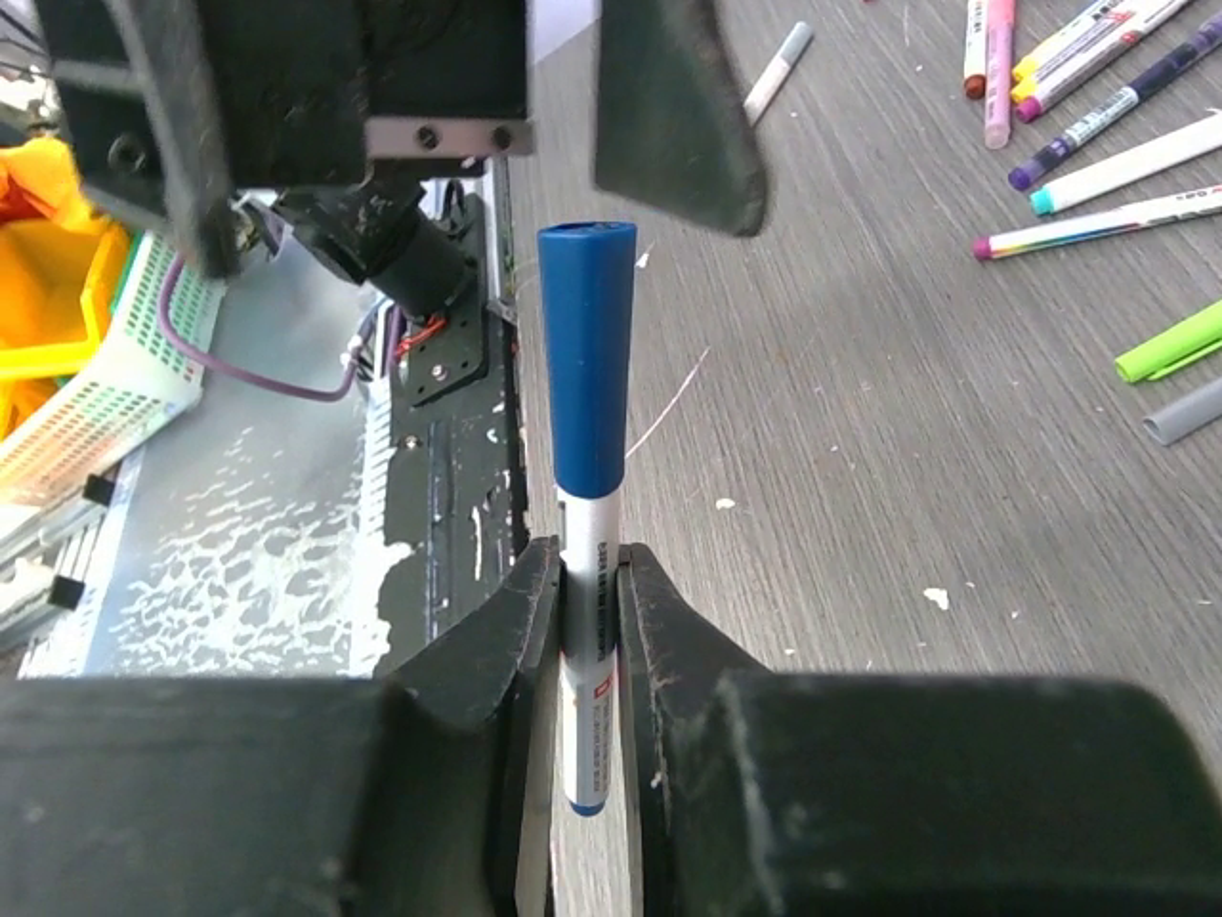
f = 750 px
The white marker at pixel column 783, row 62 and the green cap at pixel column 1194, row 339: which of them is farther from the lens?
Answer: The white marker is farther.
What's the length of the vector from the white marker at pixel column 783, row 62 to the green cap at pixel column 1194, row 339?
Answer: Close to 31.0 cm.
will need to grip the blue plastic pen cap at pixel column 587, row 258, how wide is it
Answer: Around 1.1 cm, I'd say.
